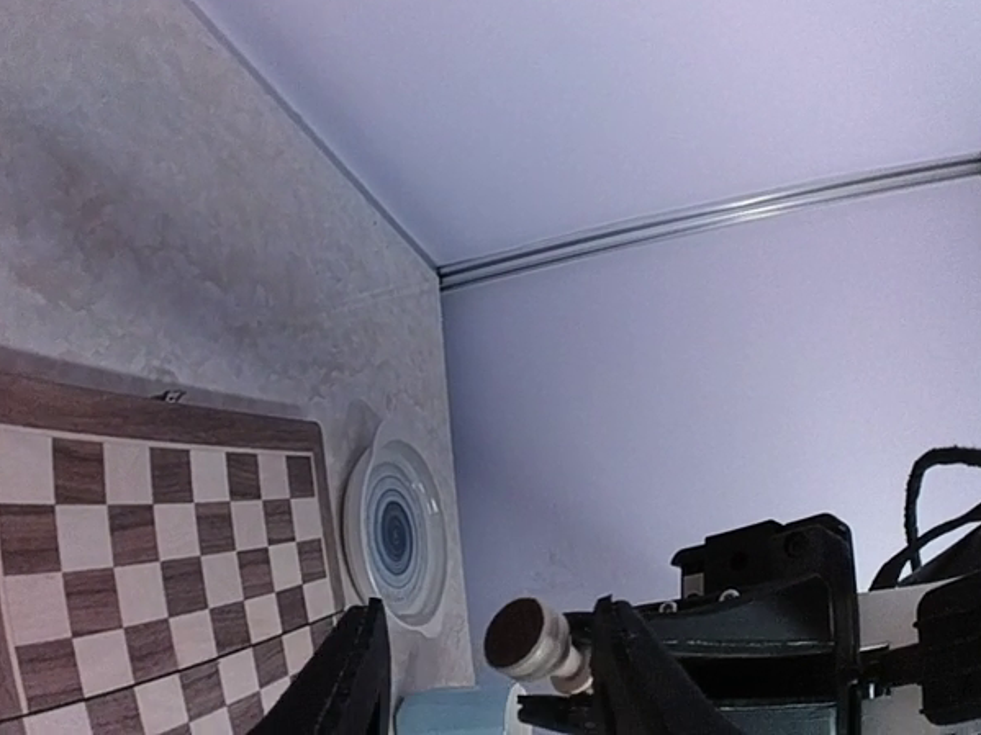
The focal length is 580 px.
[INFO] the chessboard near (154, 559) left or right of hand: Left
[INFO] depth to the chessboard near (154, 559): 9.7 in
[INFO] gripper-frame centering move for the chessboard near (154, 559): Left: 6.5 in; down: 4.7 in
